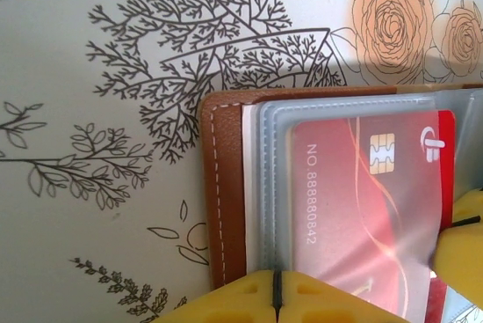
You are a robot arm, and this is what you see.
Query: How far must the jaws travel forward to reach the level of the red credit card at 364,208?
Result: 0.009 m.
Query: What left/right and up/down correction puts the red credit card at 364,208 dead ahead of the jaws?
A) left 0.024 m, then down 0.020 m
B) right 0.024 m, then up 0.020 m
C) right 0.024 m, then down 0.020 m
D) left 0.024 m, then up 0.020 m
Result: B
